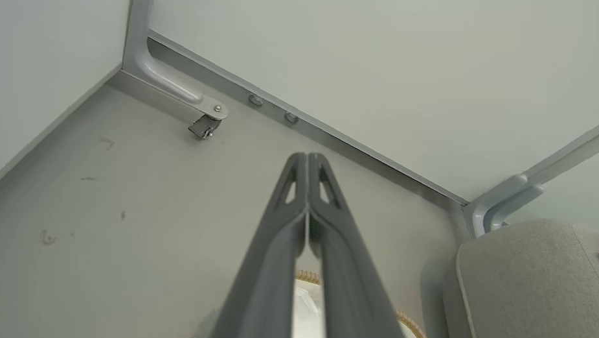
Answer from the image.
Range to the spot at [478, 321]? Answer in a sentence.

The picture puts the spot at [478, 321] at a depth of 0.568 meters.

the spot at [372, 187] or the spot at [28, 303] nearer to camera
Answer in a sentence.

For the spot at [372, 187] versus the spot at [28, 303], closer to the camera is the spot at [28, 303].

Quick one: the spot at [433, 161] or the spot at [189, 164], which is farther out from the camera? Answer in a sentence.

Of the two, the spot at [189, 164] and the spot at [433, 161], the farther is the spot at [433, 161].

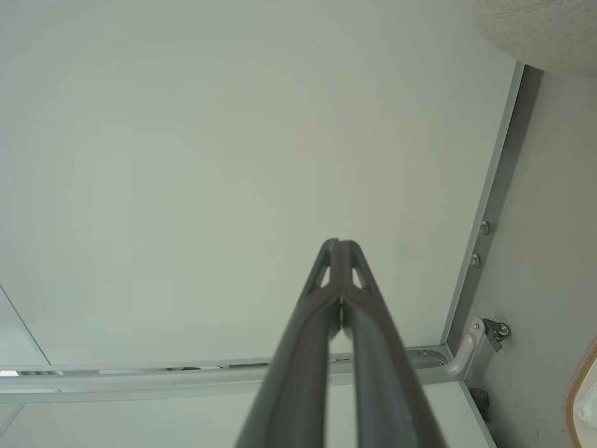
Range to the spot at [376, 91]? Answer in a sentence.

The picture puts the spot at [376, 91] at a depth of 0.579 meters.

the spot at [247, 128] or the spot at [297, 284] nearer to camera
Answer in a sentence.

For the spot at [247, 128] versus the spot at [297, 284], closer to the camera is the spot at [247, 128].

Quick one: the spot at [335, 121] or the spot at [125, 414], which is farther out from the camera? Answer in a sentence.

Of the two, the spot at [125, 414] and the spot at [335, 121], the farther is the spot at [125, 414].

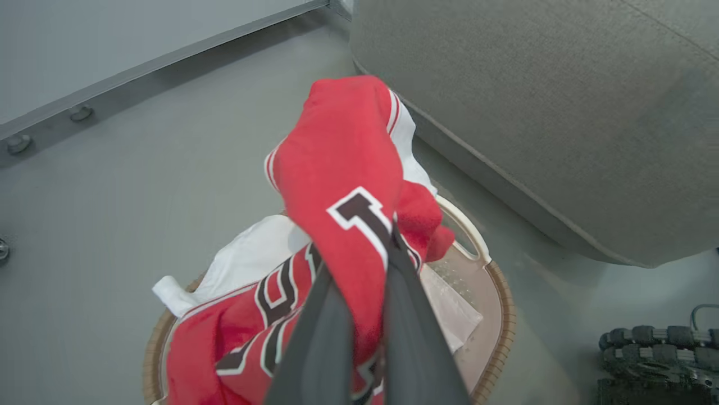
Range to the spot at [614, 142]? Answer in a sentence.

The picture puts the spot at [614, 142] at a depth of 0.269 meters.

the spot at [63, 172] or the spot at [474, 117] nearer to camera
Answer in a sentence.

For the spot at [63, 172] versus the spot at [474, 117], closer to the camera is the spot at [474, 117].

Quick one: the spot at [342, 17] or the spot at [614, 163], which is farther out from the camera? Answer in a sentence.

Of the two, the spot at [614, 163] and the spot at [342, 17], the farther is the spot at [342, 17].

